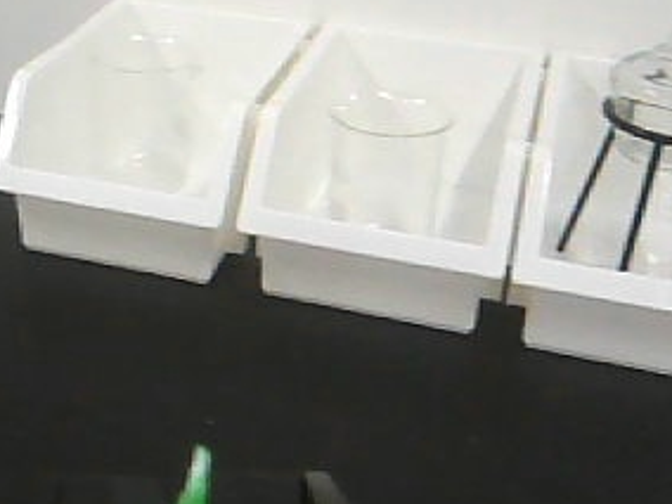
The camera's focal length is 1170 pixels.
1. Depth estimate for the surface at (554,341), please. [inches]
27.5in.
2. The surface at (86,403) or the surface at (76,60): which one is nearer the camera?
The surface at (86,403).
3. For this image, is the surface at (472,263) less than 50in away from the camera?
Yes.
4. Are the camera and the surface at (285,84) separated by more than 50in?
No.
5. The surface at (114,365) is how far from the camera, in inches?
25.4in.
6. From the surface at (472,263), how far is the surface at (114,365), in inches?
8.2in.
